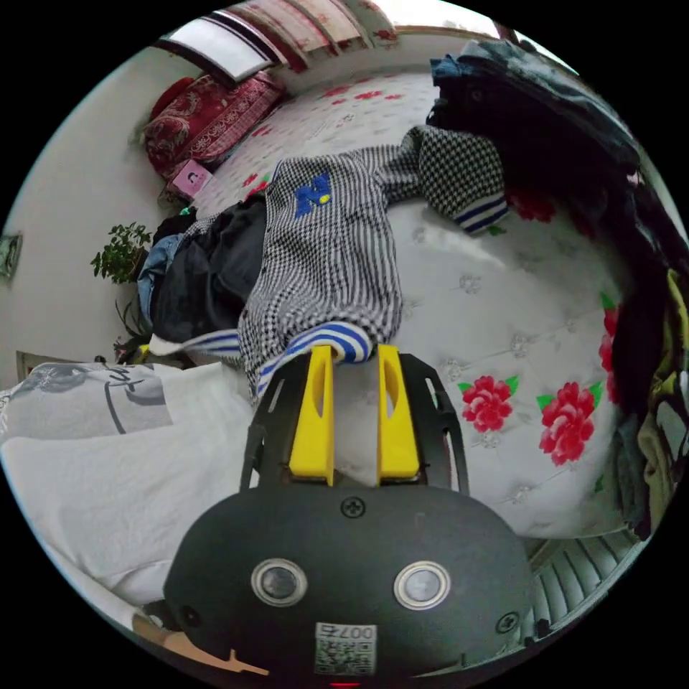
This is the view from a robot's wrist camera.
Operator: Taking depth into account, what's the distance between pixel x=333, y=534 and pixel x=410, y=465, in m?
Robot: 0.033 m.
Operator: What's the distance from my viewpoint to pixel x=260, y=204, in m?
Robot: 0.488 m.
Operator: the depth at pixel x=410, y=465, in m?
Robot: 0.059 m.
Operator: How far is it from pixel x=372, y=501 over to pixel x=408, y=492, in m?
Robot: 0.010 m.
Operator: What is the distance between the camera and pixel x=333, y=534, in m?
Robot: 0.038 m.
Operator: distance camera pixel x=258, y=496
I need it in m.
Robot: 0.047 m.
